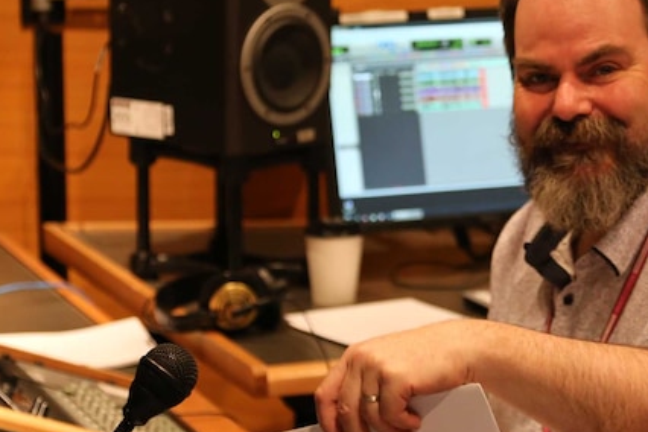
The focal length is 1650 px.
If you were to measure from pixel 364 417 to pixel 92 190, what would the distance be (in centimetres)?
204

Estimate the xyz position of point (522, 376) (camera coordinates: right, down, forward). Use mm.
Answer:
(168, 136, 1389)

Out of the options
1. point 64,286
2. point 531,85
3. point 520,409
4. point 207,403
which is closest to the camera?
point 520,409

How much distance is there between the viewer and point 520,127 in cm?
188

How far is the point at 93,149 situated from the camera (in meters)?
3.26

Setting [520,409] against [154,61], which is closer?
[520,409]

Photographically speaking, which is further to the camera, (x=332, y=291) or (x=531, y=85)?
(x=332, y=291)

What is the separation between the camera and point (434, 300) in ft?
9.15

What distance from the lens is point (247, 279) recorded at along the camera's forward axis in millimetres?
2583

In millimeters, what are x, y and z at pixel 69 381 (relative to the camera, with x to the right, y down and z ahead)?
(-332, 216, 2185)

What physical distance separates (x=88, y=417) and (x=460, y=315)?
31.8 inches

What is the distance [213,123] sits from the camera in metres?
2.71

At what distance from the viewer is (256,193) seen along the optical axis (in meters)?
3.32

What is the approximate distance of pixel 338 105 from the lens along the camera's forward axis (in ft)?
9.67

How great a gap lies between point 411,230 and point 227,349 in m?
0.65

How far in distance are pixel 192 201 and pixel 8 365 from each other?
3.96ft

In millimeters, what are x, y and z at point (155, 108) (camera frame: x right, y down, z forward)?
(-283, -181, 2812)

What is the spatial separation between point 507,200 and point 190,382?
1.86 metres

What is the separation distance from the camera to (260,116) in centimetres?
271

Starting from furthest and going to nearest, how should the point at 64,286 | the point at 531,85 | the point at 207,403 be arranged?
1. the point at 64,286
2. the point at 207,403
3. the point at 531,85

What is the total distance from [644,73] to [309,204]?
3.94 ft

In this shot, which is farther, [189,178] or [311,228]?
[189,178]

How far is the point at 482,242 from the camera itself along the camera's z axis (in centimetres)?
319
